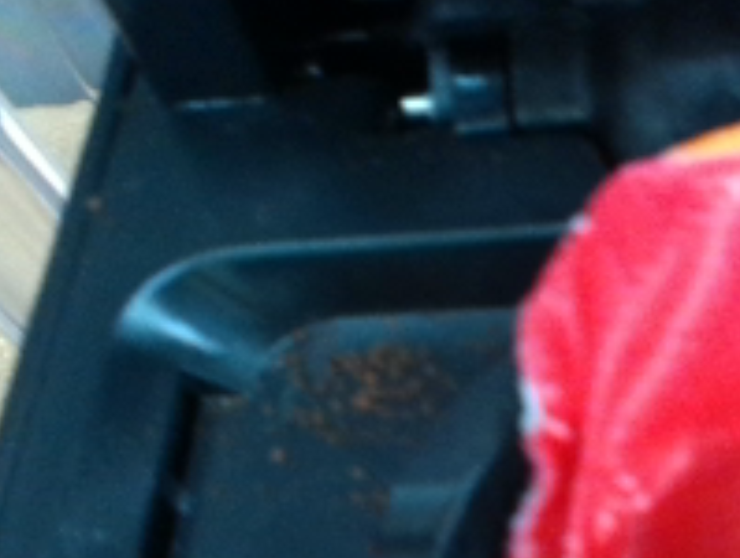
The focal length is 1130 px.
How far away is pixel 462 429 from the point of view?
0.09 m

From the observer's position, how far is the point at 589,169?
0.09 m

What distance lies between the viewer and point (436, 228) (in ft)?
0.31

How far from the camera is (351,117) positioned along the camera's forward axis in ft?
0.34

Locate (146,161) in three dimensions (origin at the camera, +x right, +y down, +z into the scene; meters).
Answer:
(-0.020, -0.011, 0.105)

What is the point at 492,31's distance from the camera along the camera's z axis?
0.315ft

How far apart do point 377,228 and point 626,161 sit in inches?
0.85

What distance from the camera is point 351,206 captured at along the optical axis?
0.320ft

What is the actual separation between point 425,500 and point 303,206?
29 mm

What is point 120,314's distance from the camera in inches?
3.79

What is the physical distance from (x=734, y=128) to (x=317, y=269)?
36 millimetres

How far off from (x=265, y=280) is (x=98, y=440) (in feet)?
0.06

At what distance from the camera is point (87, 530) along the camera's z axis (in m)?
0.09

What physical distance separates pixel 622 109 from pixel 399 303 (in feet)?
0.08

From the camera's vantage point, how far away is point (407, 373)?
9.6 cm

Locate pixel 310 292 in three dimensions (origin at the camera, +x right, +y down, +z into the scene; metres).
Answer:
(-0.005, 0.001, 0.099)

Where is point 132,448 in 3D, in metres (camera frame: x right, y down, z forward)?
(-0.019, 0.013, 0.092)

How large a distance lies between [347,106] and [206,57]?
0.043 ft
